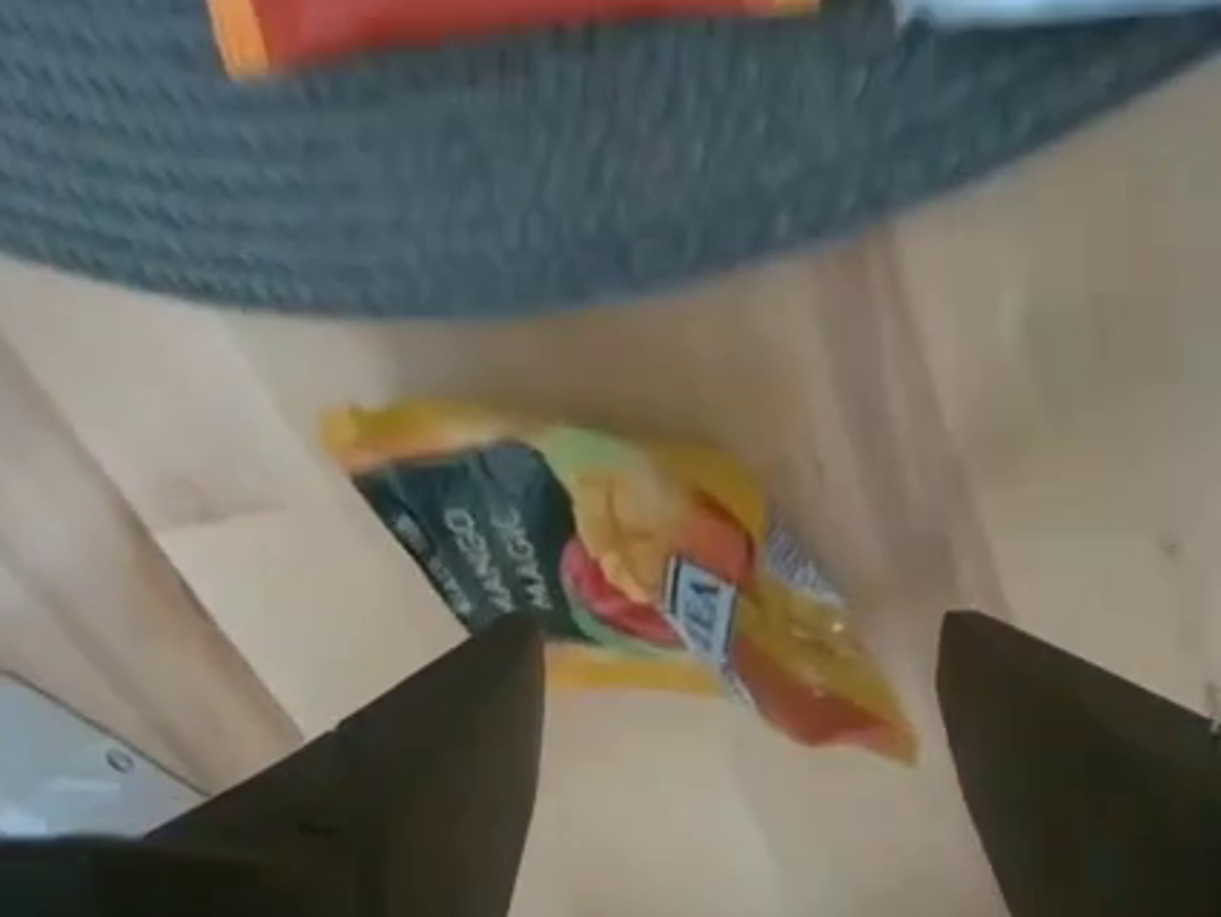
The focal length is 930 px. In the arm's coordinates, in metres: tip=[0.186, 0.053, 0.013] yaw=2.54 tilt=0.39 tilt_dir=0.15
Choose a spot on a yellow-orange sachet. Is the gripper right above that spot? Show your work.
Yellow-orange sachet: pixel (611, 580)
Going straight down, the gripper lands at: (767, 603)
Gap right in the image ~ -0.021 m
Gap up in the image ~ -0.003 m
Image right, in the arm's axes = (cos(yaw), sin(yaw)) = (cos(2.54), sin(2.54)) = (-0.824, 0.566)
Image up, in the arm's axes = (-sin(yaw), cos(yaw)) = (-0.566, -0.824)
Move = gap right * image right + gap up * image up = -0.021 * (-0.824, 0.566) + (-0.003) * (-0.566, -0.824) = (0.019, -0.009) m
New position = tip + move = (0.186, 0.053) + (0.019, -0.009) = (0.205, 0.044) m
Distance to move = sqrt(0.019**2 + (-0.009)**2) = 0.021 m
Lined up (within 0.02 m)? 0.021 >= 0.02, so no
